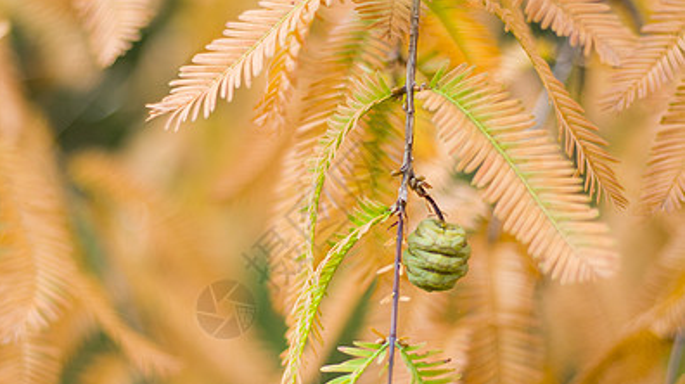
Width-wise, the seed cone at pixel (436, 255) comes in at 0.019 meters.
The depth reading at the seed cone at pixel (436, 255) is 0.302 meters.
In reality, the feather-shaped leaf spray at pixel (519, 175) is 0.024 meters wide.
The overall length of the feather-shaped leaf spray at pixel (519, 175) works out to 0.071 meters.
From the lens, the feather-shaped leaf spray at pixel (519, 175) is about 0.306 meters away.
